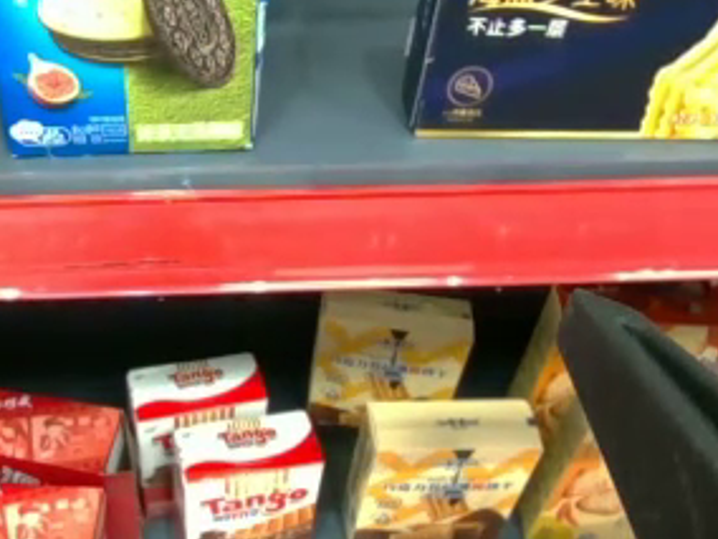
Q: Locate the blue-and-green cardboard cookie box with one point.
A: [120, 8]
